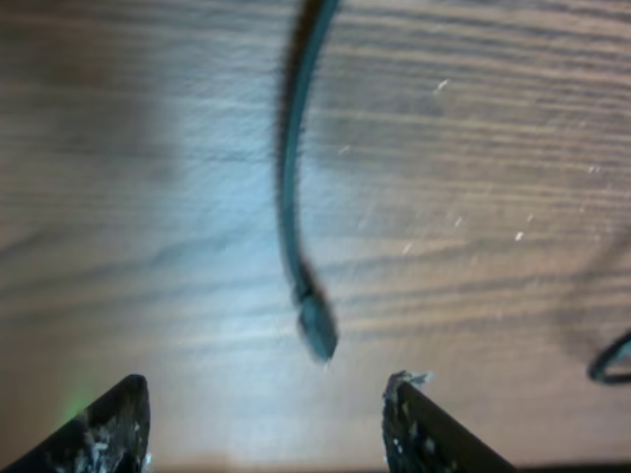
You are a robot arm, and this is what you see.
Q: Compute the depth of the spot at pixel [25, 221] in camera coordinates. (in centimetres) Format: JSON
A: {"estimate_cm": 10.6}
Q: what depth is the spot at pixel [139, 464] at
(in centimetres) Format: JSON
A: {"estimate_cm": 8.4}
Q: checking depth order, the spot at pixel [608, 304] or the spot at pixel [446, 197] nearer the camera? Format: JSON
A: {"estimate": "spot at pixel [446, 197]"}
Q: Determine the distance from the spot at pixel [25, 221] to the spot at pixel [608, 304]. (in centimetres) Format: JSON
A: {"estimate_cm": 18.9}
